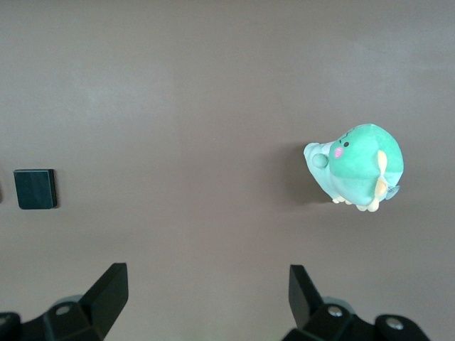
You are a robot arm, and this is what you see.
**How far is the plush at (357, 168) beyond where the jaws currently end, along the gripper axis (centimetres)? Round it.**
24 centimetres

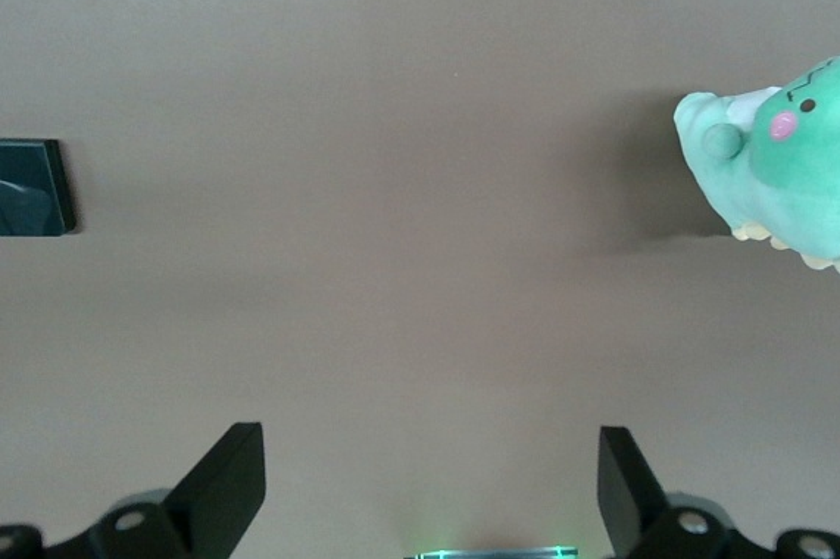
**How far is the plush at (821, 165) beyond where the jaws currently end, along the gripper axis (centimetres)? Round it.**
17 centimetres

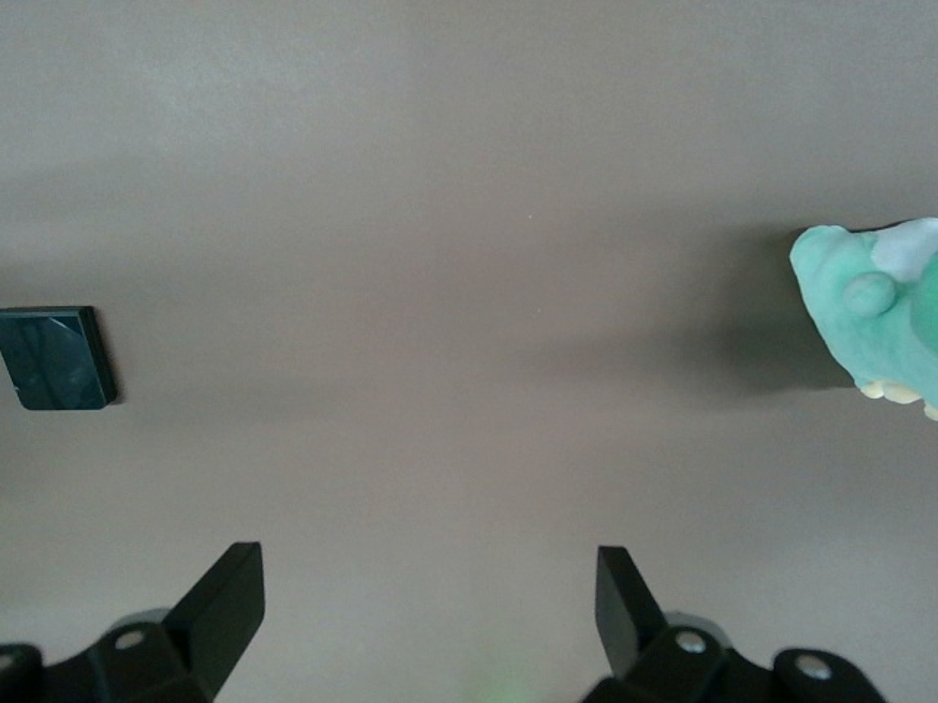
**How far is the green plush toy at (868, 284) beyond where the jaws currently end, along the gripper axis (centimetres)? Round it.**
16 centimetres

